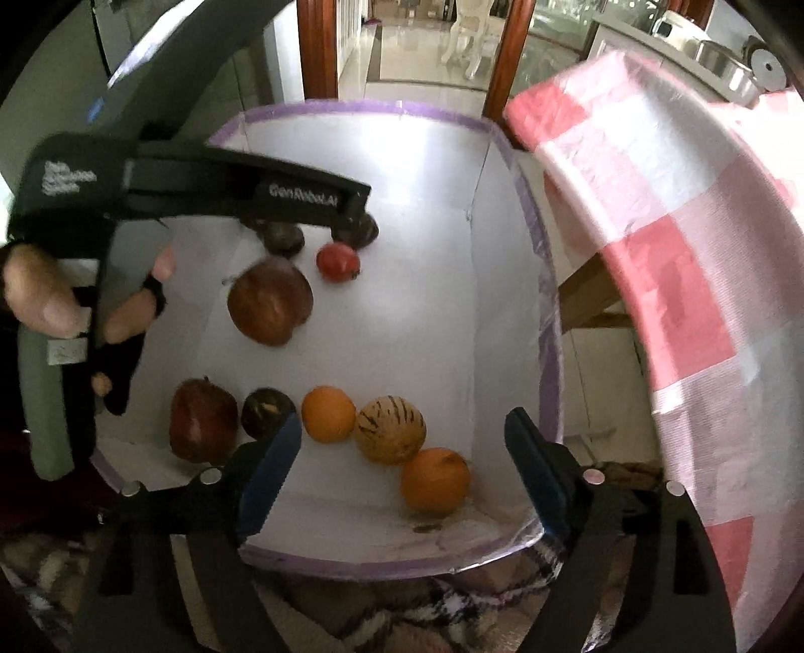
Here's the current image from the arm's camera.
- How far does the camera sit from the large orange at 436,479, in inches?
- 6.9 in
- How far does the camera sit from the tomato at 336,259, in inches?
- 9.8 in
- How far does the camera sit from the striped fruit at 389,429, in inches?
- 7.3 in
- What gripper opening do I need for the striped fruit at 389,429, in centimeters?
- 4.6 cm
